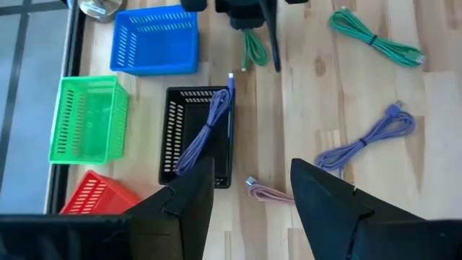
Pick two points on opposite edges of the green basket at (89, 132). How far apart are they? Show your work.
Physical span ≈ 11.7 cm
Opposite edges: (56, 116), (124, 123)
Span in pixels = √((124 - 56)² + (123 - 116)²) = 68 px
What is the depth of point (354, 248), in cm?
6.1
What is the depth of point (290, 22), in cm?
42.8
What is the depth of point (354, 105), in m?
0.383
